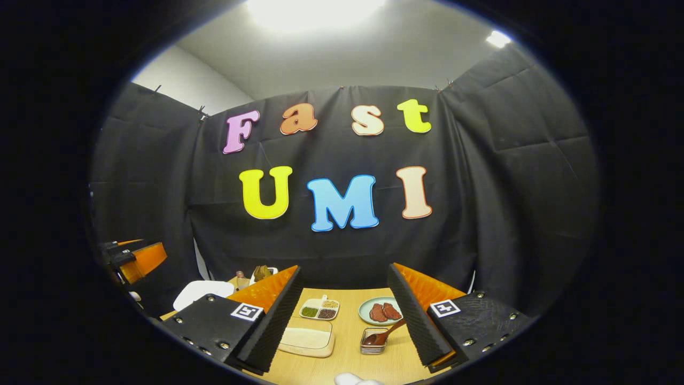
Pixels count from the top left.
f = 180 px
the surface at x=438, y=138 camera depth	88.7 centimeters
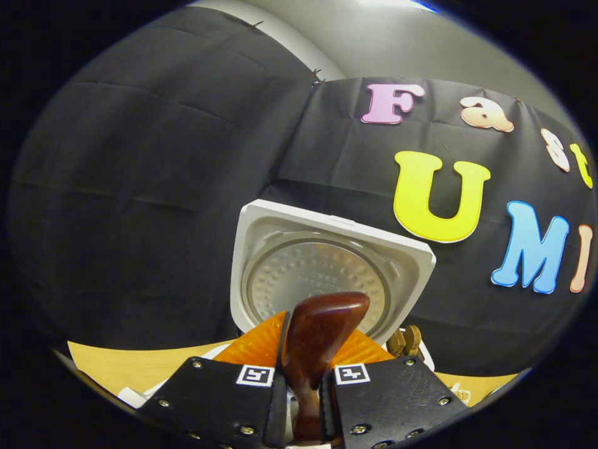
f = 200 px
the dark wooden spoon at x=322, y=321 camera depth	6.5 centimeters
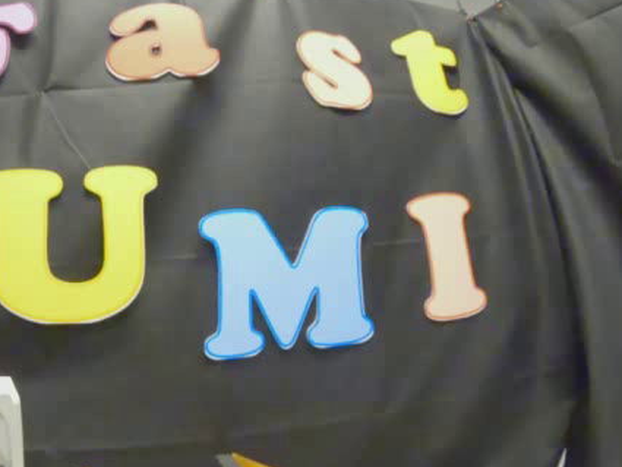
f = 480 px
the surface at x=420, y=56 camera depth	125.0 centimeters
